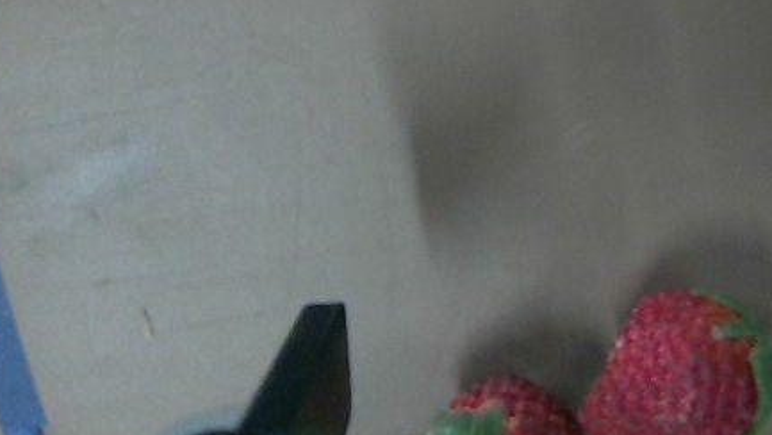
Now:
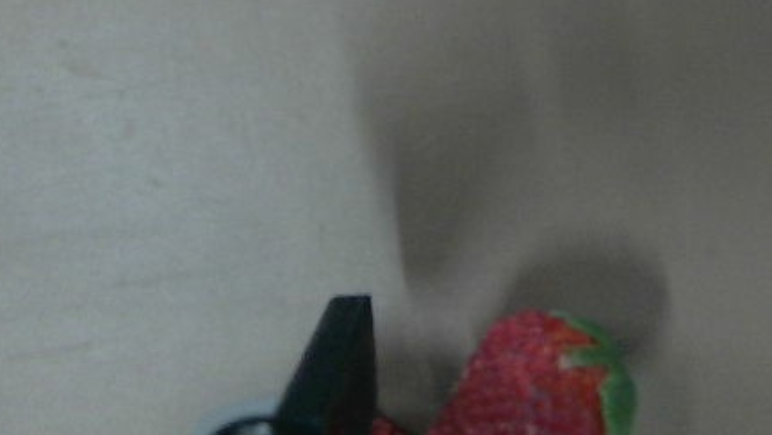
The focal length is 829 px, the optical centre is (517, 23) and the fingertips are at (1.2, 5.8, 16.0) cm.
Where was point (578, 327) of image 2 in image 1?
[723, 302]
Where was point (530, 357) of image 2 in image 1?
[685, 327]
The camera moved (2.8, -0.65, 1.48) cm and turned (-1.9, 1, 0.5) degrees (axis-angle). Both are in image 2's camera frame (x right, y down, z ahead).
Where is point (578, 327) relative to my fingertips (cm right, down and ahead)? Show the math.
In image 1: (723, 302)
Lens distortion: small
With the camera's turn undone = (723, 302) rotated by (1.9, -1, -0.5) degrees = (708, 269)
Shift in x = 708 − 578 = 130 px
Pixels from centre = 708 − 517 = 191 px
Depth = (focal length × move right − pixels from centre × move ahead) ÷ shift = (829 × 2.8 − 191 × 1.48) ÷ 130 = (2321.2 − 282.68) ÷ 130 = 2038.52 ÷ 130 = 15.7 cm
Right of the camera = (x − centre x) × depth ÷ focal length = (578 − 517) × 15.7 ÷ 829 = 1.2 cm
Down from the camera = (y − centre y) × depth ÷ focal length = (327 − 23) × 15.7 ÷ 829 = 5.8 cm
From the fingertips = (right, down, depth) − fingertips = (1.2, 5.8, 15.7) − (1.2, 5.8, 16.0) = (0.0, 0.0, -0.3) cm
Would closing now pinch that exact spot? yes
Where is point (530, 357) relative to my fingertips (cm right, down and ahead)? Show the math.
In image 1: (685, 327)
Lens distortion: small
With the camera's turn undone = (685, 327) rotated by (1.9, -1, -0.5) degrees = (671, 294)
Shift in x = 671 − 530 = 141 px
Pixels from centre = 671 − 517 = 154 px
Depth = (focal length × move right − pixels from centre × move ahead) ÷ shift = (829 × 2.8 − 154 × 1.48) ÷ 141 = (2321.2 − 227.92) ÷ 141 = 2093.28 ÷ 141 = 14.8 cm
Right of the camera = (x − centre x) × depth ÷ focal length = (530 − 517) × 14.8 ÷ 829 = 0.2 cm
Down from the camera = (y − centre y) × depth ÷ focal length = (357 − 23) × 14.8 ÷ 829 = 6.0 cm
From the fingertips = (right, down, depth) − fingertips = (0.2, 6.0, 14.8) − (1.2, 5.8, 16.0) = (-1.0, 0.2, -1.2) cm
Would closing now pinch that exact spot? yes
